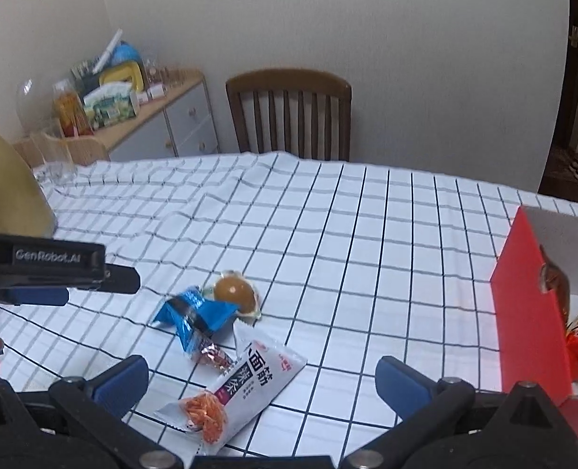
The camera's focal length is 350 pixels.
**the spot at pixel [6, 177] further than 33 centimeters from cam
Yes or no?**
yes

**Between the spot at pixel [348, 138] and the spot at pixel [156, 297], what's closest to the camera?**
the spot at pixel [156, 297]

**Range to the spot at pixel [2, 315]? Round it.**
37 centimeters

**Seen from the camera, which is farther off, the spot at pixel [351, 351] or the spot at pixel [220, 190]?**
the spot at pixel [220, 190]

